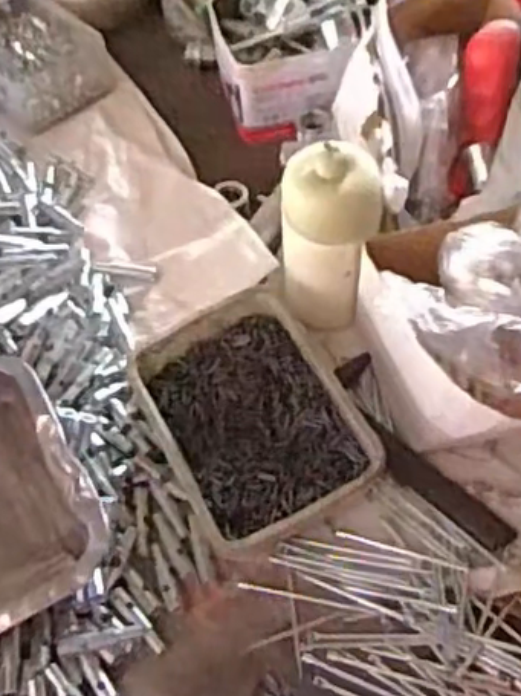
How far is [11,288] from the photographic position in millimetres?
658

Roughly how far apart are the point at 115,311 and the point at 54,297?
1.85 inches

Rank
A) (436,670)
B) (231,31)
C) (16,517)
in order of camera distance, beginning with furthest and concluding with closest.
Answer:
(231,31), (16,517), (436,670)

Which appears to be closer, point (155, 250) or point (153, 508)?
point (153, 508)

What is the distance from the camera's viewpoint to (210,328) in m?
0.63

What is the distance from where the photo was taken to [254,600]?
546 mm

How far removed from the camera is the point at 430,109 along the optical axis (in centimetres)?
61.5

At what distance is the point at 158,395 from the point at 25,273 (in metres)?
0.15

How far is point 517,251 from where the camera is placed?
556 millimetres

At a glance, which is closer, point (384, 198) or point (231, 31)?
point (384, 198)

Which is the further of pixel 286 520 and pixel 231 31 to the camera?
pixel 231 31

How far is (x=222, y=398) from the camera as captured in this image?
24.20 inches

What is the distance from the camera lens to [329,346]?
66.9cm

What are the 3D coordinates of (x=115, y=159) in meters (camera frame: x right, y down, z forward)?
(-0.128, -0.165, 0.780)

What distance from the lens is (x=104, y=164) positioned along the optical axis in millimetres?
778

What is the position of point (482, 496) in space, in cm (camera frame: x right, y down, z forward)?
(14.7, 9.9, 56.8)

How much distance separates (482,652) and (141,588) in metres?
0.22

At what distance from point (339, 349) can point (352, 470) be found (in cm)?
12.3

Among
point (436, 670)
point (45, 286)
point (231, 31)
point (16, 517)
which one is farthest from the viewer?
point (231, 31)

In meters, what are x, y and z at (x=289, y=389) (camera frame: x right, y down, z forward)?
(0.021, 0.030, 0.608)

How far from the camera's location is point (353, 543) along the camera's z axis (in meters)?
0.56

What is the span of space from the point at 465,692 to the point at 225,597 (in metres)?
0.16

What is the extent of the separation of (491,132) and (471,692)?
0.39 m
